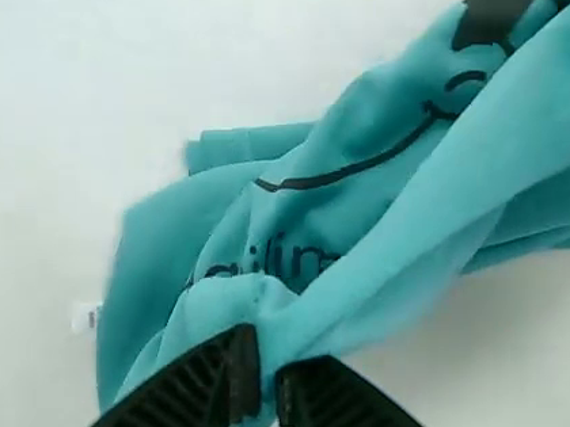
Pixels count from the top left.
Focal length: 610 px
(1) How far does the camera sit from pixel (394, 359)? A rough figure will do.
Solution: 22 cm
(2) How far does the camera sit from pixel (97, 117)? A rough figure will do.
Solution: 26 cm
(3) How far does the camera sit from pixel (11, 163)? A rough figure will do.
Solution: 27 cm
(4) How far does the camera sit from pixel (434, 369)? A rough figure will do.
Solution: 22 cm
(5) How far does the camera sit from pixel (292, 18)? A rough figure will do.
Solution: 23 cm
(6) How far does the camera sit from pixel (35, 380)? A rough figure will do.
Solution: 27 cm
